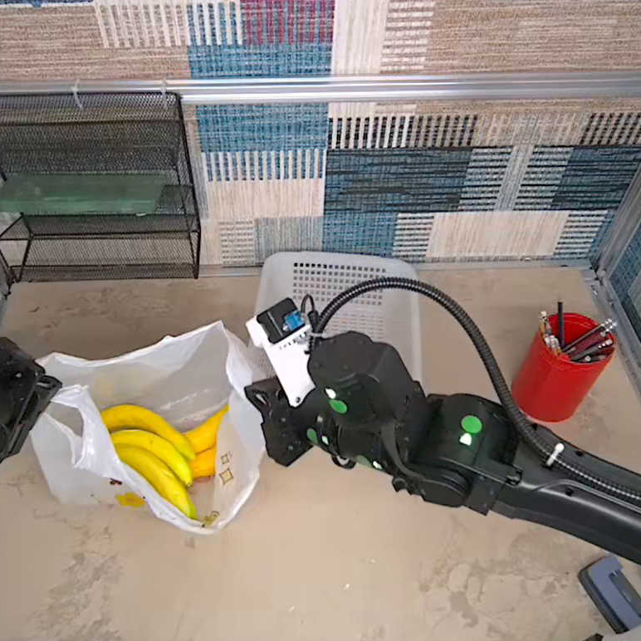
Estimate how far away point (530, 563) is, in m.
0.876
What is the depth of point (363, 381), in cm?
47.2
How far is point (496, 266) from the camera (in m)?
1.264
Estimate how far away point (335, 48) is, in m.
0.934
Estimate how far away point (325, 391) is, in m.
0.487
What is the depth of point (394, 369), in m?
0.484
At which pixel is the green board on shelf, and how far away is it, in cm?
(81, 195), 96.3 cm
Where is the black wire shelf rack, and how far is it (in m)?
(79, 157), 1.197 m
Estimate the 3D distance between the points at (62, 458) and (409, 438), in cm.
39.6
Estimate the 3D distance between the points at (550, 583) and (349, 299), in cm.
57.0
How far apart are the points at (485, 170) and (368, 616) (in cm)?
76.3
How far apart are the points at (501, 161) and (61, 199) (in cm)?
74.2
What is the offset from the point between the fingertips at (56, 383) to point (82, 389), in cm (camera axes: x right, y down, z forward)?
2.8, 0.7, -0.3
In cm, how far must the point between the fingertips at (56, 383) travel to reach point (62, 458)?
8.8
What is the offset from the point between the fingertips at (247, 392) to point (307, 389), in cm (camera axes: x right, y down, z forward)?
6.1, -1.1, -8.1
